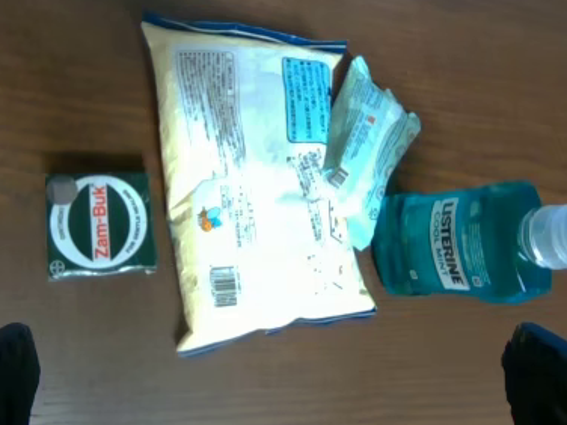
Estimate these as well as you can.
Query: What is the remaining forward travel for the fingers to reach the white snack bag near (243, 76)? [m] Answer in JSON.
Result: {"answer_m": 0.222}
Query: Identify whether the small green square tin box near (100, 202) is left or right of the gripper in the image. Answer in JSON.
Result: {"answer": "left"}
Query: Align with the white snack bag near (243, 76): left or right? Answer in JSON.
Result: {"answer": "left"}
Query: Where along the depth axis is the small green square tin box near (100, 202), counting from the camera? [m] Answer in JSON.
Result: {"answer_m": 0.293}
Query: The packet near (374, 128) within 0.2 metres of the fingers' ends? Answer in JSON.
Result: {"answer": false}
